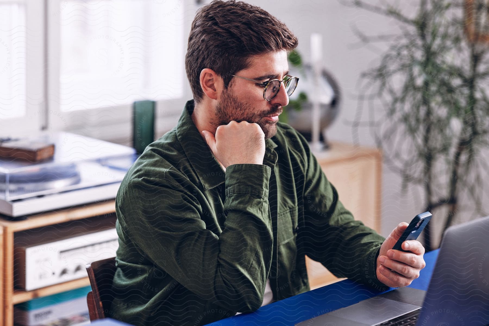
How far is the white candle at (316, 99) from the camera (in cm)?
337.3
